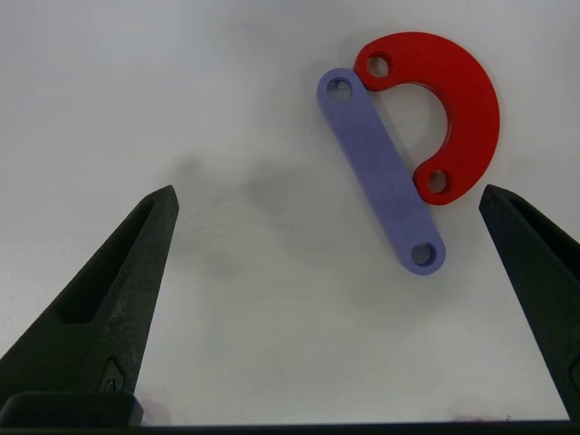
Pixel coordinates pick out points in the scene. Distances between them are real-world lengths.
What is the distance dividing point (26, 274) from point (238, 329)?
3.52 inches

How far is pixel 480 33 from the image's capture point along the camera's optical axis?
6.12 inches

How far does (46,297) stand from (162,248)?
0.277 ft

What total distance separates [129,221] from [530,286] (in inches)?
4.03

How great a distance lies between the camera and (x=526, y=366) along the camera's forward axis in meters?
0.161

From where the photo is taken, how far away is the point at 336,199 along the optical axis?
15.9 centimetres

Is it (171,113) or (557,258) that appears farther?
(171,113)

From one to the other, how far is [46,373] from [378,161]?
124mm

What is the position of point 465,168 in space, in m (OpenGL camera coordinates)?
(0.070, 0.020, -0.153)

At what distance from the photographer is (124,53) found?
0.516 feet

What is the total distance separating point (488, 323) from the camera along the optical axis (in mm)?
160

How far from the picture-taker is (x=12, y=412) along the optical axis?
0.057 meters

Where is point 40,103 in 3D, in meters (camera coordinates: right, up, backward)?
(-0.100, 0.046, -0.158)

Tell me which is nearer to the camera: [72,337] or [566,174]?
[72,337]

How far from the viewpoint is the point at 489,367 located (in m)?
0.161

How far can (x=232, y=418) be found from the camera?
16.3cm

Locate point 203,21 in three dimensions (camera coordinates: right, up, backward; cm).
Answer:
(-3.5, 7.9, -15.6)

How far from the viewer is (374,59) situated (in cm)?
15.5

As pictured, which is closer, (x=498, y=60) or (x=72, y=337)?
(x=72, y=337)

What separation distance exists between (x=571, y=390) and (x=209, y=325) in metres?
0.123

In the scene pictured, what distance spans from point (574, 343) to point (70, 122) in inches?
7.07
